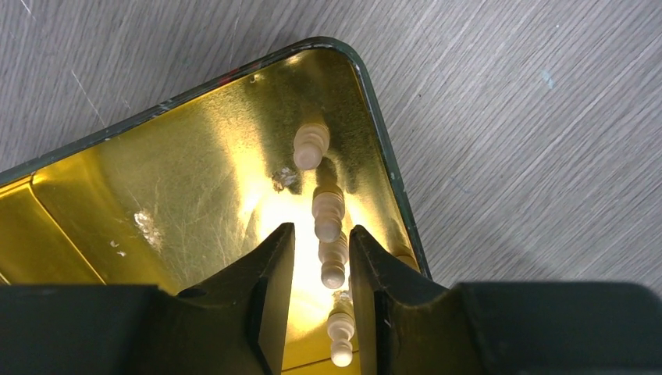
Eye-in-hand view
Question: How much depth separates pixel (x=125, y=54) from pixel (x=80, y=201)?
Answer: In this image, pixel (x=80, y=201) is behind pixel (x=125, y=54) by roughly 2.4 centimeters.

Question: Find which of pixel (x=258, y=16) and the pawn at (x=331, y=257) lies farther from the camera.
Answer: As for pixel (x=258, y=16) and the pawn at (x=331, y=257), the farther away is the pawn at (x=331, y=257).

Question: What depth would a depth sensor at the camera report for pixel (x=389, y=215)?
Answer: The range from the camera to pixel (x=389, y=215) is 17.0 centimeters.

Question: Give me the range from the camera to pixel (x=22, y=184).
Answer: From where the picture was taken, pixel (x=22, y=184) is about 16.2 centimeters away.

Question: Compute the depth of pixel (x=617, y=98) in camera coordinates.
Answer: The camera is separated from pixel (x=617, y=98) by 14.8 centimeters.

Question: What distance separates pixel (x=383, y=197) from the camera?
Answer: Pixel (x=383, y=197) lies at roughly 16.6 centimeters from the camera.

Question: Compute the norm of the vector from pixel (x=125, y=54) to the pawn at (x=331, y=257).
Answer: Measured in 3D, the distance from pixel (x=125, y=54) to the pawn at (x=331, y=257) is 12.8 centimeters.

